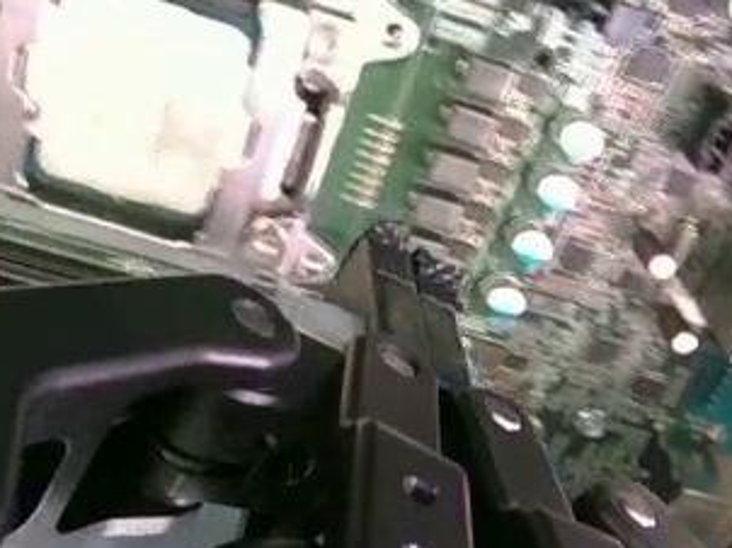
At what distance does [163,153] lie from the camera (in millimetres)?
209

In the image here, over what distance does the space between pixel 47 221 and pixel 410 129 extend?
8.5 cm

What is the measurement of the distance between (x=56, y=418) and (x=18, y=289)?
15 millimetres

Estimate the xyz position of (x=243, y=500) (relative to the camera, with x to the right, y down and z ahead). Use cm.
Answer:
(-1.4, 2.6, 10.9)

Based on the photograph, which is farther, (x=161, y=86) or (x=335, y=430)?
(x=161, y=86)

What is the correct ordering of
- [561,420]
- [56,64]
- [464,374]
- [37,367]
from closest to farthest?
[37,367], [464,374], [56,64], [561,420]

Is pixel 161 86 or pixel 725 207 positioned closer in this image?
pixel 161 86

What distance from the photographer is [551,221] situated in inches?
8.83

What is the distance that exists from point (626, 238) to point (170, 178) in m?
0.105

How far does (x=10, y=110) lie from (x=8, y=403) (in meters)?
0.140

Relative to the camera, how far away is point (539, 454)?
118 millimetres

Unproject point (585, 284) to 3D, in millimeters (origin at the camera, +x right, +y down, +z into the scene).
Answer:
(52, 3, 233)

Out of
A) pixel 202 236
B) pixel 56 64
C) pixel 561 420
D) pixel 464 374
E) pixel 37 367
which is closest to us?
pixel 37 367

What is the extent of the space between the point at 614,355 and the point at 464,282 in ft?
0.143

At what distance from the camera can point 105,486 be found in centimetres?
10.3

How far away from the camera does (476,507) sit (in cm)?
10.7

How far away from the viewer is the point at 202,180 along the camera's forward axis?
21.2 centimetres

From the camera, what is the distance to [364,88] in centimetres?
21.1

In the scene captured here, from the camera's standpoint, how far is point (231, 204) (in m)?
0.216

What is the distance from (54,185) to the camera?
0.213m

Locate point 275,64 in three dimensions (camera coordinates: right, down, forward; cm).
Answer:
(-1.9, -4.3, 20.1)

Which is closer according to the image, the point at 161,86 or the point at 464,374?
the point at 464,374

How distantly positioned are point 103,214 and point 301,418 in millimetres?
124
